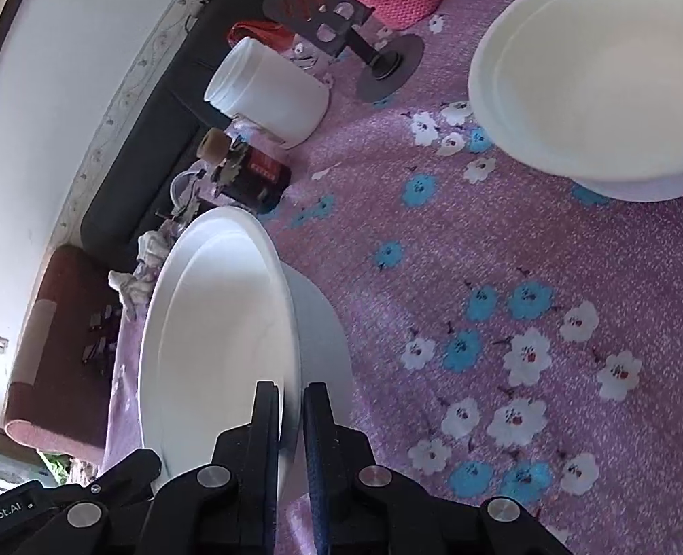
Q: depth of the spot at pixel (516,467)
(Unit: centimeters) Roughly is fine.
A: Looks like 16 centimeters.
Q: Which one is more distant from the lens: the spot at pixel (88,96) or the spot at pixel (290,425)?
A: The spot at pixel (88,96) is deeper.
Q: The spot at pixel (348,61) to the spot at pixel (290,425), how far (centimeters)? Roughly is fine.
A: Straight line: 41 centimeters.
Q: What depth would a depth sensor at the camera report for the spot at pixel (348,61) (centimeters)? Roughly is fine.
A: About 42 centimeters.
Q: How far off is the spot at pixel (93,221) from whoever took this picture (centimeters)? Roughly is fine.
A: It's 156 centimeters away.
